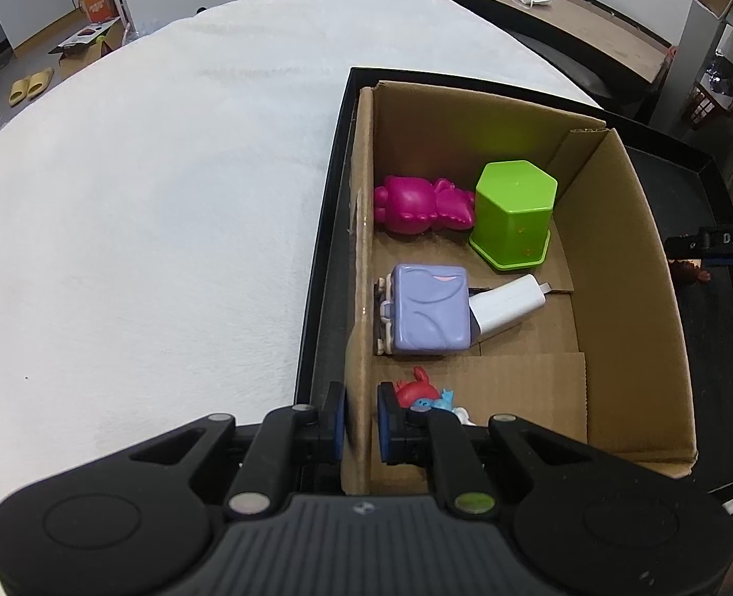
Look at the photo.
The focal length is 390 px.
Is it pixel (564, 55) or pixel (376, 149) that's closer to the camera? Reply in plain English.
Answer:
Pretty sure it's pixel (376, 149).
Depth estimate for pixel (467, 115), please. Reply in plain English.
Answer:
7.7 inches from the camera.
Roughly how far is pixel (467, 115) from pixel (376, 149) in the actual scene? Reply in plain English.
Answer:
Roughly 2.3 inches in a straight line.
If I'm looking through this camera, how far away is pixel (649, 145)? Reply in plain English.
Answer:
Maybe 11.9 inches.
